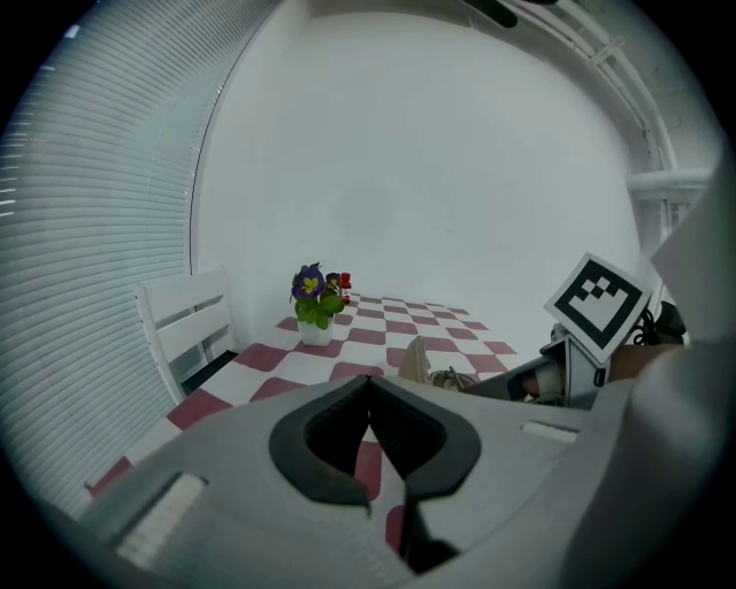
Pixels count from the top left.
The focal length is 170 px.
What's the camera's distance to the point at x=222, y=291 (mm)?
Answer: 567
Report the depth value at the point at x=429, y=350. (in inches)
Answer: 13.8
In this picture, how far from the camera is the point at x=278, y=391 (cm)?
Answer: 20.0
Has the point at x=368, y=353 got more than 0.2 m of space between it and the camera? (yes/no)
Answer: yes
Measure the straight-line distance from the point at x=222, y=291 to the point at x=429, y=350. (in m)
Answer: 0.745
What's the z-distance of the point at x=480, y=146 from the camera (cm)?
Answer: 53.0
